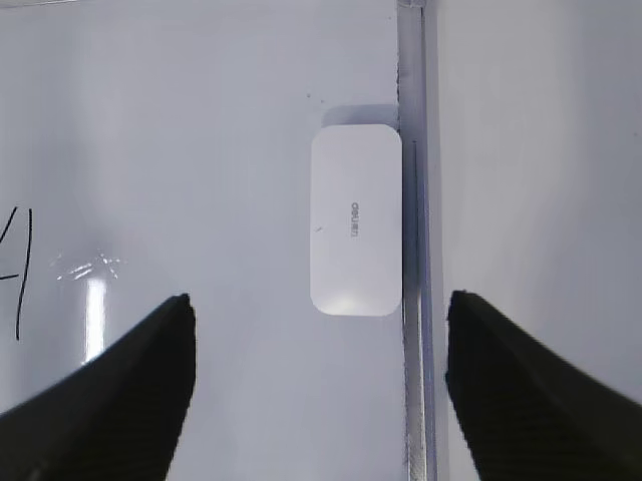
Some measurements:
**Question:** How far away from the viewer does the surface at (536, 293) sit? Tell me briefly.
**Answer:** Close to 347 millimeters.

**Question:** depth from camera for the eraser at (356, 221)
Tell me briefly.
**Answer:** About 362 millimeters.

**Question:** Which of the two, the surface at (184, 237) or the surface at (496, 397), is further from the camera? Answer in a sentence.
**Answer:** The surface at (184, 237) is farther.

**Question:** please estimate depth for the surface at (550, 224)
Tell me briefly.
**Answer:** 347 millimeters or so.

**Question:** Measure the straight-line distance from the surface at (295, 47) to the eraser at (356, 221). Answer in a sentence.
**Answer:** It's about 140 millimeters.

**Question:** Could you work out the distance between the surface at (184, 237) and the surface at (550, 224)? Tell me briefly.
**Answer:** approx 269 millimeters

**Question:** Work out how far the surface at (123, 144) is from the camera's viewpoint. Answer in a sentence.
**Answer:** I'd estimate 390 millimeters.

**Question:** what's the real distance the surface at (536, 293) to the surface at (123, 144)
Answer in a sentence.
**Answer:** That's roughly 329 millimeters.

